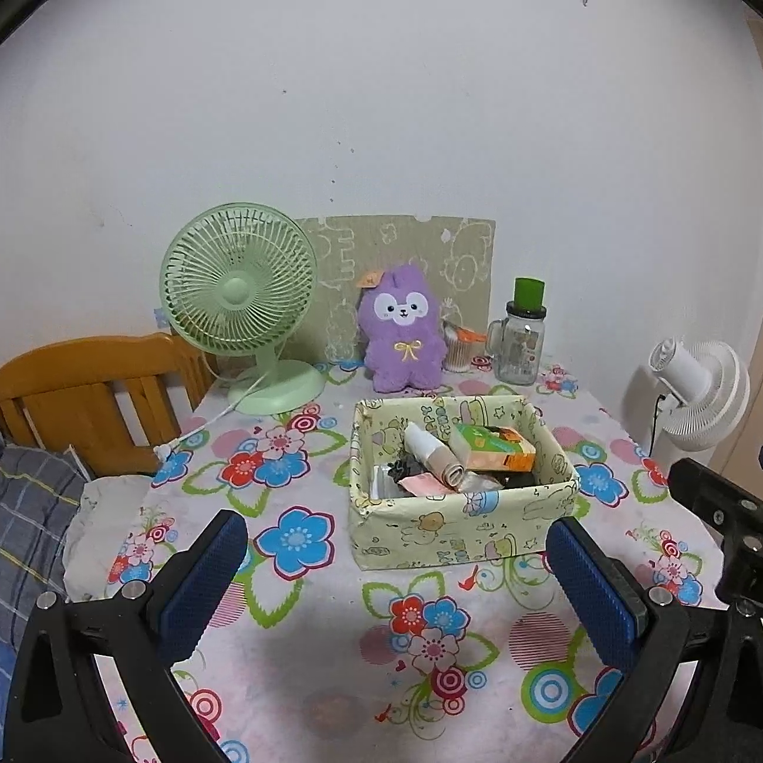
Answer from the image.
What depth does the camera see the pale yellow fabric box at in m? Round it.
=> 0.28 m.
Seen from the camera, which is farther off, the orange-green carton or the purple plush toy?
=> The purple plush toy.
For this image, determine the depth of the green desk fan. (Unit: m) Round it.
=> 0.41 m.
